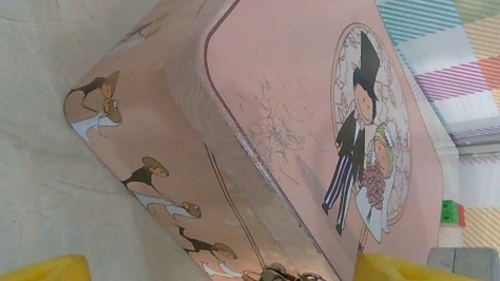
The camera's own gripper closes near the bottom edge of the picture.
The in-plane displacement between the gripper axis and the pink tin at (x=308, y=77) amounts to four centimetres right and one centimetre up.
The remaining forward travel before the fingers are even with the pink tin at (x=308, y=77) is eleven centimetres.
